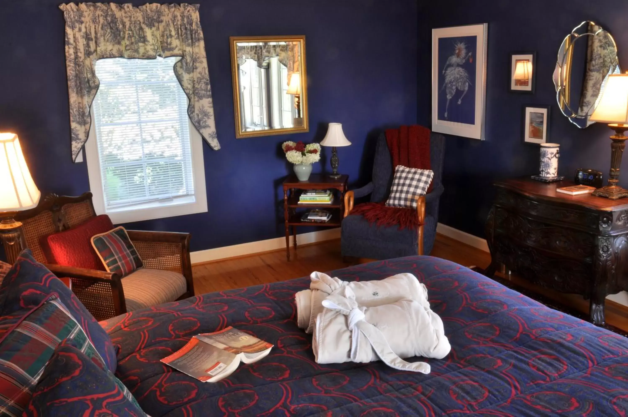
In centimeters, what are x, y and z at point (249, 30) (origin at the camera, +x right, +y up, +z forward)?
(-54, 150, 466)

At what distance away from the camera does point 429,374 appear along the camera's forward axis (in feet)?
6.11

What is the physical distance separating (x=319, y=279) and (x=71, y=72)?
2838 mm

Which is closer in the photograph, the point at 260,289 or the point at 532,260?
the point at 260,289

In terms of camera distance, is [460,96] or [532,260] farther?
[460,96]

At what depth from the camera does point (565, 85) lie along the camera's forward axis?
3.90 metres

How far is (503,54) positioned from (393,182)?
136 cm

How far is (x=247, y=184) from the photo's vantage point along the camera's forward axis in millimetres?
4934

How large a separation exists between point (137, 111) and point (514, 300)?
331cm

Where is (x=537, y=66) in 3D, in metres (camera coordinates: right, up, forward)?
(1.68, 1.06, 4.17)

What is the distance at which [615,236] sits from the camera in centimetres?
327

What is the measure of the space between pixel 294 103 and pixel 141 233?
196 cm

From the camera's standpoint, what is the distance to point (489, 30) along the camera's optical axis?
14.9 feet

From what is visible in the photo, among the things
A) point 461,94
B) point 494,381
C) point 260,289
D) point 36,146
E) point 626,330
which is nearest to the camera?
point 494,381

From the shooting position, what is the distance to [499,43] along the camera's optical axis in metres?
4.46

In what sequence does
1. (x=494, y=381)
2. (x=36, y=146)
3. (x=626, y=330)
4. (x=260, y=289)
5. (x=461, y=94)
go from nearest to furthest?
(x=494, y=381)
(x=260, y=289)
(x=626, y=330)
(x=36, y=146)
(x=461, y=94)

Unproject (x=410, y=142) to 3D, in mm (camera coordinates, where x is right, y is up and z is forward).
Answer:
(837, 576, 4816)

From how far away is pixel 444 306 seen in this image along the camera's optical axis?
7.68 feet

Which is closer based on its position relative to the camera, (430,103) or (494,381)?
(494,381)

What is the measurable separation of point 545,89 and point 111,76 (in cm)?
330

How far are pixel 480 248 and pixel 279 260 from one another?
179 cm

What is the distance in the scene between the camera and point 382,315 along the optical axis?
6.59 ft

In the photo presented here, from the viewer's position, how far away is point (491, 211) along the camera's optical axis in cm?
406
